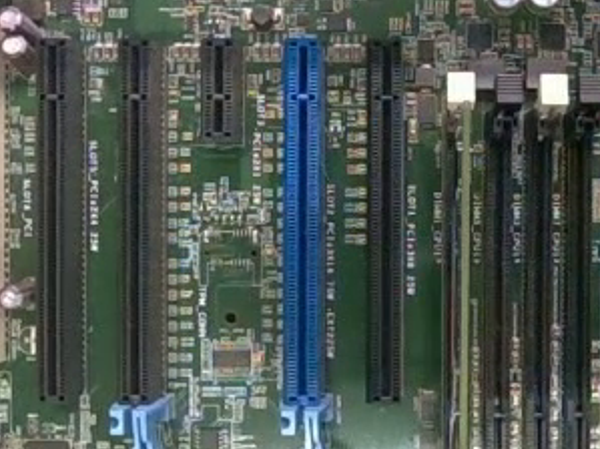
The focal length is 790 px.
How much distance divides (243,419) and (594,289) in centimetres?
9.7

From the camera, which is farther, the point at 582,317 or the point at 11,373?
the point at 11,373

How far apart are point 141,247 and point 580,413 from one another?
120mm

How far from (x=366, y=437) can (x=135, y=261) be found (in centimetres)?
7.5

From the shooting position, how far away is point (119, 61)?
0.211 metres

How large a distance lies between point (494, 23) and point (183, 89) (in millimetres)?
82

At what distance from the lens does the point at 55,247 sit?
0.211m

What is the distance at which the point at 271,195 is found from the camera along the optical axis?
0.208 metres

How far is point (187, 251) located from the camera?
21.1 cm

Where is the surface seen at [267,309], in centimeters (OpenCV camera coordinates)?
(-0.8, 2.2, 20.8)

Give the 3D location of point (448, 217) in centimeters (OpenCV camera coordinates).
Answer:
(3.8, -0.2, 20.1)

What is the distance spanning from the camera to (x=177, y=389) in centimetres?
21.2

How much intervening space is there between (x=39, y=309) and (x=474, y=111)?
0.120m

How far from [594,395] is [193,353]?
0.342ft

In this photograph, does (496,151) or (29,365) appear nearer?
(496,151)

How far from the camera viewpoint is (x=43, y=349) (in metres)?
0.209

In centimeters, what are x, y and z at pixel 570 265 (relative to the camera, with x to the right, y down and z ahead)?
(6.9, 1.1, 19.5)

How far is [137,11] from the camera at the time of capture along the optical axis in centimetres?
21.2

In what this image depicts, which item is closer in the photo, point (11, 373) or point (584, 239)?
point (584, 239)

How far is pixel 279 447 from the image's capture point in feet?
0.682

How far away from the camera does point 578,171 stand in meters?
0.195
